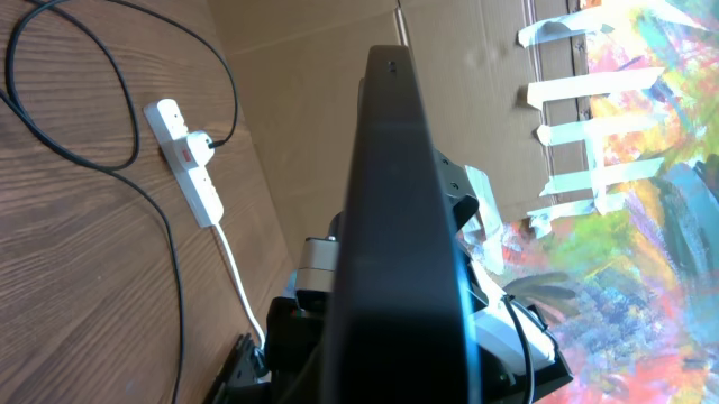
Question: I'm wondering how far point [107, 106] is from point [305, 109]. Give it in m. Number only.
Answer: 0.519

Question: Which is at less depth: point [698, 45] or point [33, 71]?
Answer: point [33, 71]

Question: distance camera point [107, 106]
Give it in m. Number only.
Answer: 0.448

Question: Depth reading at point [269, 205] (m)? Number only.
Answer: 0.948

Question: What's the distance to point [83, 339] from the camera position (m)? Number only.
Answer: 0.343

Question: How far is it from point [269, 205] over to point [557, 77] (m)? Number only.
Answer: 0.782

